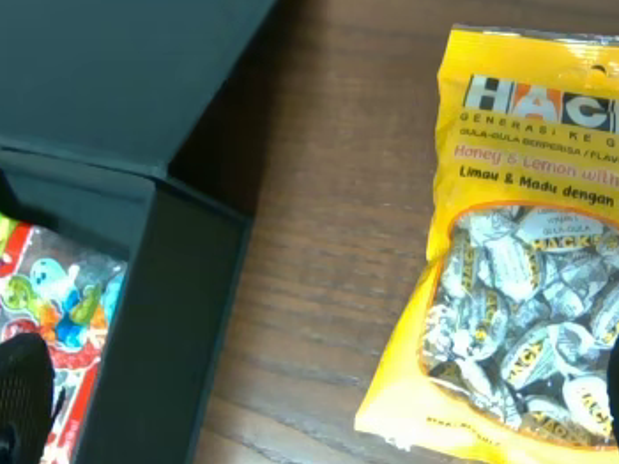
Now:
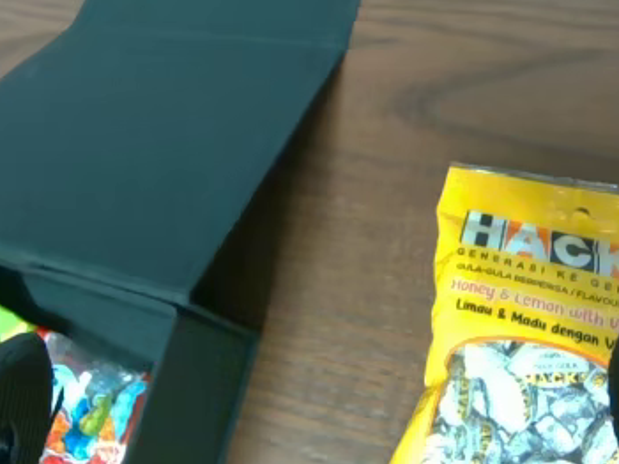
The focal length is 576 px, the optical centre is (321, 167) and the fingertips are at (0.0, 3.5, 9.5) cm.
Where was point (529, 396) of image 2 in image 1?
[538, 263]
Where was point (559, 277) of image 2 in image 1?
[572, 138]
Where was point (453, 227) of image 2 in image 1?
[456, 92]
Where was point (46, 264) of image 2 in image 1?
[13, 146]
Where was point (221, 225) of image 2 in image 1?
[200, 95]
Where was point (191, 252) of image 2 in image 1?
[168, 123]
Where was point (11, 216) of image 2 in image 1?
out of view
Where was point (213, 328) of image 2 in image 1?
[199, 207]
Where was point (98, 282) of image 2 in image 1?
[70, 161]
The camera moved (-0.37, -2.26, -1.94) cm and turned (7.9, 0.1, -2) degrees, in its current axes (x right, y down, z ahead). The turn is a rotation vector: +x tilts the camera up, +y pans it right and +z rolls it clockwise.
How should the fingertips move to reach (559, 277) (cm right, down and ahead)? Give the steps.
In image 1: (572, 138)
Lens distortion: small
With the camera's turn undone = (572, 138) rotated by (-7.9, -0.1, 2) degrees = (571, 226)
Disparity in y = 226 - 277 = -51 px
Pixels from centre = 226 - 167 = 59 px
Depth = (focal length * move down - pixels from centre * move ahead) / disparity = (576 * (-2.26) - 59 * (-1.94)) / (-51) = (-1301.76 - (-114.46)) / (-51) = -1187.3 / (-51) = 23.3 cm
Right of the camera = (x - centre x) * depth / focal length = (559 - 321) * 23.3 / 576 = 9.6 cm
Down from the camera = (y - centre y) * depth / focal length = (277 - 167) * 23.3 / 576 = 4.4 cm
Offset = (right, down, depth) - fingertips = (9.6, 4.4, 23.3) - (0.0, 3.5, 9.5) = (9.6, 0.9, 13.8) cm
Between the fingers? no
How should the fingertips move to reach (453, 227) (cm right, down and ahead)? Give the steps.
In image 1: (456, 92)
Lens distortion: small
With the camera's turn undone = (456, 92) rotated by (-7.9, -0.1, 2) degrees = (455, 177)
Disparity in y = 177 - 227 = -50 px
Pixels from centre = 177 - 167 = 10 px
Depth = (focal length * move down - pixels from centre * move ahead) / disparity = (576 * (-2.26) - 10 * (-1.94)) / (-50) = (-1301.76 - (-19.4)) / (-50) = -1282.36 / (-50) = 25.6 cm
Right of the camera = (x - centre x) * depth / focal length = (453 - 321) * 25.6 / 576 = 5.9 cm
Down from the camera = (y - centre y) * depth / focal length = (227 - 167) * 25.6 / 576 = 2.7 cm
Offset = (right, down, depth) - fingertips = (5.9, 2.7, 25.6) - (0.0, 3.5, 9.5) = (5.9, -0.8, 16.1) cm
Between the fingers? no
